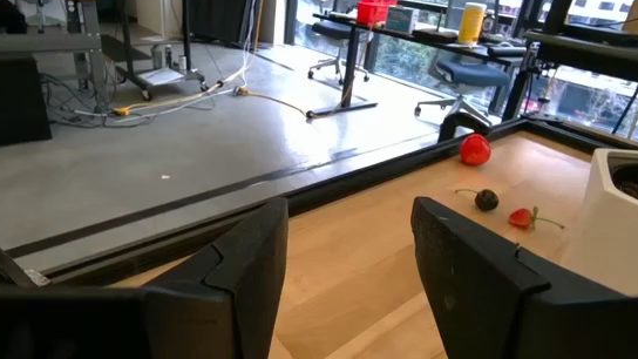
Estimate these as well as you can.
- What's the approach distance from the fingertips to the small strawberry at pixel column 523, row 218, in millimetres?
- 282 millimetres.
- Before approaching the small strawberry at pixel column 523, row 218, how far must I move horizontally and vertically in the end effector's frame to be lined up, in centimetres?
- Right: 23.0 centimetres, down: 16.3 centimetres.
